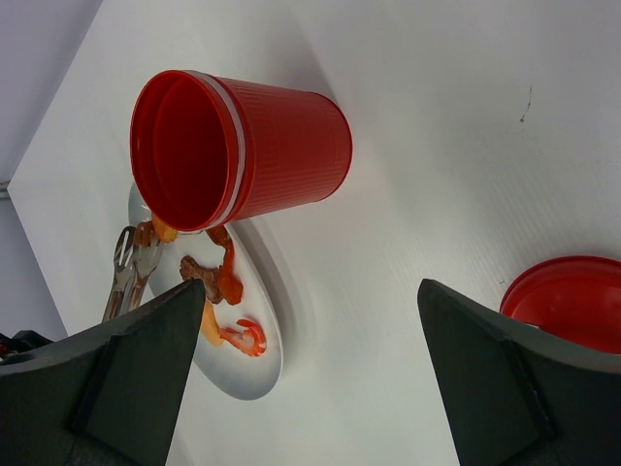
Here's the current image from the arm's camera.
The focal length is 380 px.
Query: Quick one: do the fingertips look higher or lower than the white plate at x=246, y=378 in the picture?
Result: In the picture, the fingertips appear higher than the white plate at x=246, y=378.
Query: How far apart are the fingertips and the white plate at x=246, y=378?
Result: Distance is 35.8 cm.
